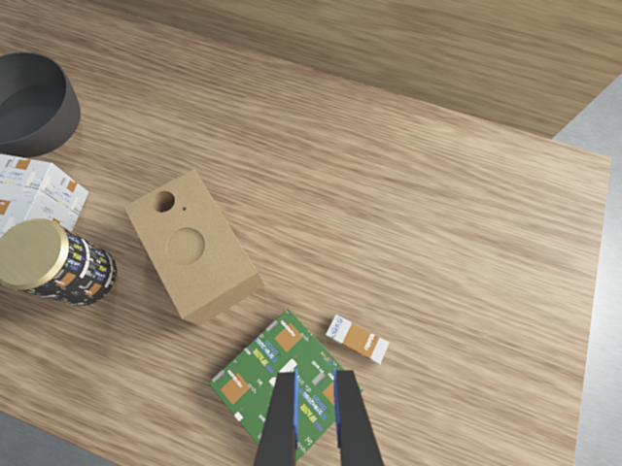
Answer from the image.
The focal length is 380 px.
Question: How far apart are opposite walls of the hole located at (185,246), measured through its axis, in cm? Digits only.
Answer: 4

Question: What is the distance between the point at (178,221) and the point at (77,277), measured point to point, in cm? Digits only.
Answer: 12

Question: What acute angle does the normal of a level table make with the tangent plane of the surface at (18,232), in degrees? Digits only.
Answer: 89

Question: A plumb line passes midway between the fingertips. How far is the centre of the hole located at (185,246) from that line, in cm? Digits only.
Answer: 19

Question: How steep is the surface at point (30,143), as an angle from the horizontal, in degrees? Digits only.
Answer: 80

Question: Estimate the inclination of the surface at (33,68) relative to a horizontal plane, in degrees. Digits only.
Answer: 77

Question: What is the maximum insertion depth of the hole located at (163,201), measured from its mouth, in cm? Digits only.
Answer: 3

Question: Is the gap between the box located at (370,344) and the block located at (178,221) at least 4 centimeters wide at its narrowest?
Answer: yes

